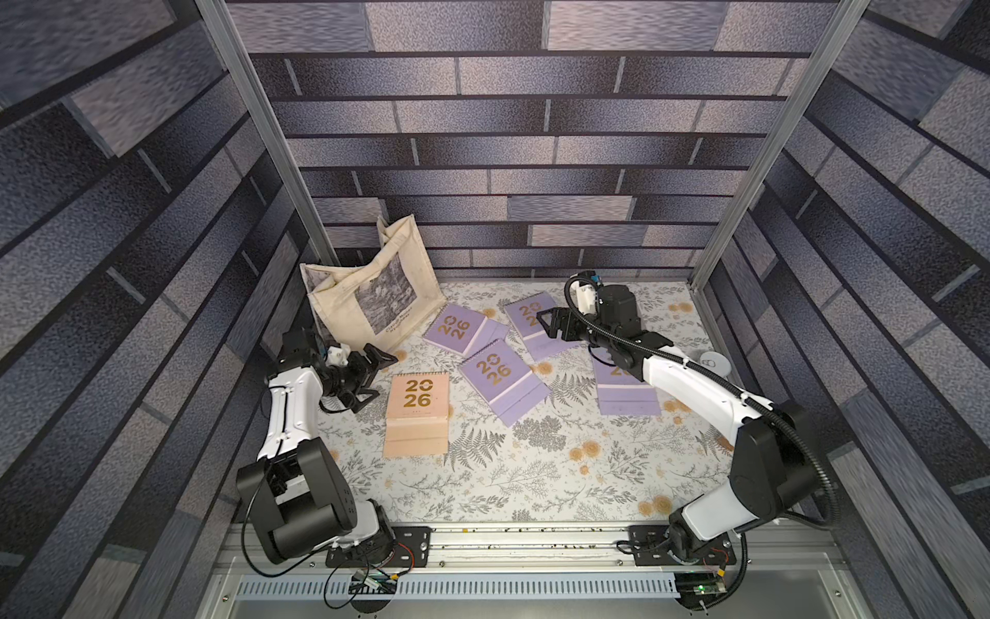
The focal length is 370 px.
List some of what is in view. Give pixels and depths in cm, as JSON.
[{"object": "aluminium base rail", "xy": [426, 557], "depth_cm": 74.4}]
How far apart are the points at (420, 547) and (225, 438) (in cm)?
45.2
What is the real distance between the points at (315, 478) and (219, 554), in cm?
55.6
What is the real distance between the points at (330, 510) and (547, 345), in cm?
72.8
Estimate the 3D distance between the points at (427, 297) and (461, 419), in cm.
38.6
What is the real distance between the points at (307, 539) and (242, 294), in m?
0.581
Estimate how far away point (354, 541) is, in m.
0.587
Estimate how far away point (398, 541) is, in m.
0.758
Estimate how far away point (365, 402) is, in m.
0.803
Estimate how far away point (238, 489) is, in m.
0.408
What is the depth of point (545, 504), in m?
0.809
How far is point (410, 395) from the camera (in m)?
0.950
